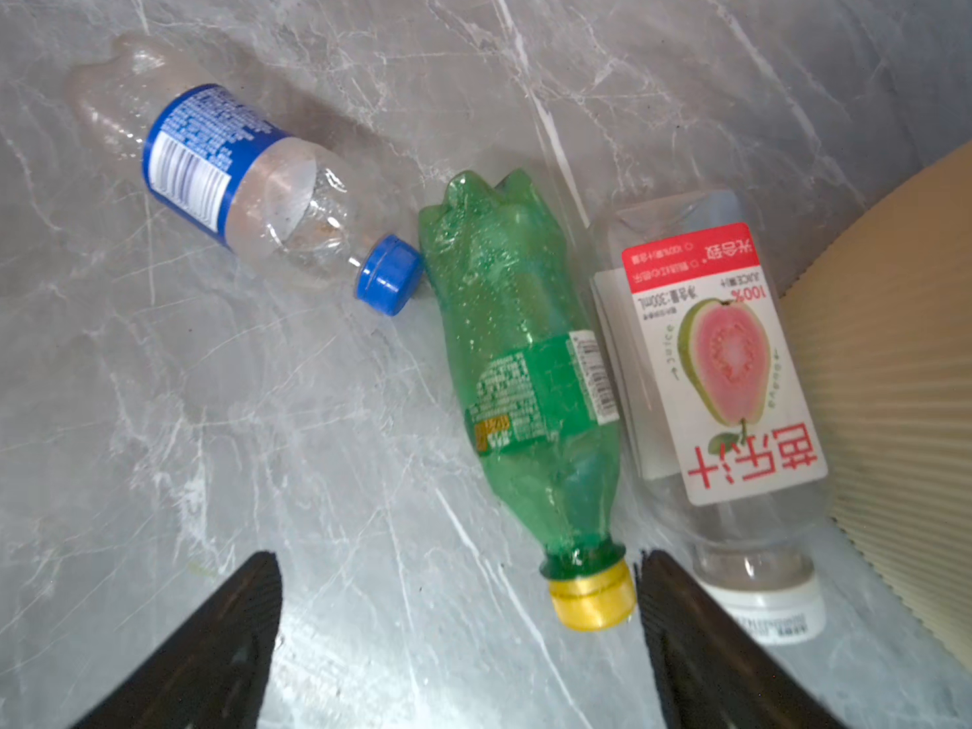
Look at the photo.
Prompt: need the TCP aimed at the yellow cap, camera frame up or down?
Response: Shift down.

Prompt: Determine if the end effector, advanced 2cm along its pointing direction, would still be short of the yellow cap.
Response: Yes.

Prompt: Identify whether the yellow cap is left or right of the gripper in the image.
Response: Right.

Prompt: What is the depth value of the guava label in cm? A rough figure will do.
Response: Approximately 16cm.

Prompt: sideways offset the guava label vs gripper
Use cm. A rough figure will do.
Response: Looks like 10cm to the right.

